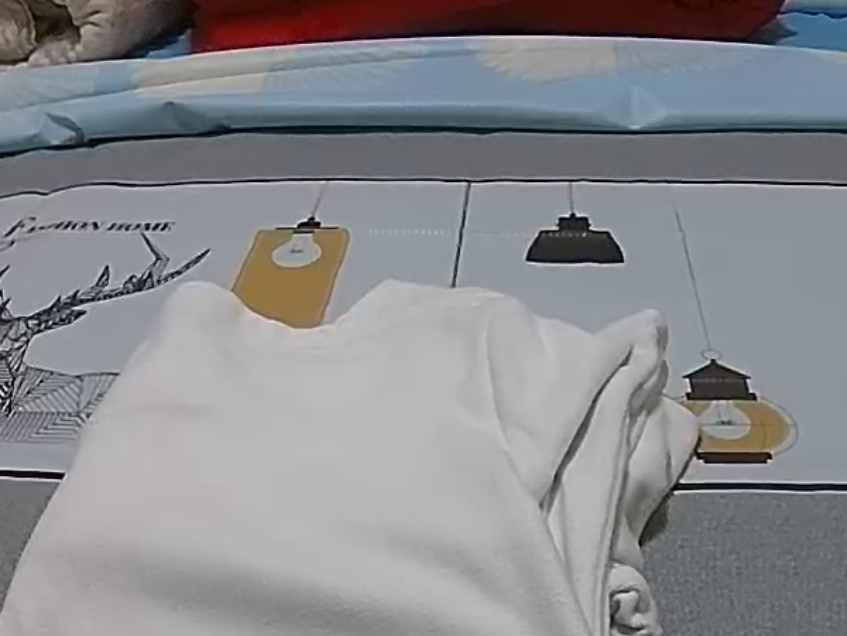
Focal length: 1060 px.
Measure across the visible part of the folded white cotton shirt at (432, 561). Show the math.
Real size ≈ 22.1 cm
Opposite edges: (37, 523), (647, 582)
Size in pixels = √((647 − 37)² + (582 − 523)²) = 613 px
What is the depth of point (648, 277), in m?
0.581
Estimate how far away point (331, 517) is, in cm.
35.8
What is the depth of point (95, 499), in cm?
37.4
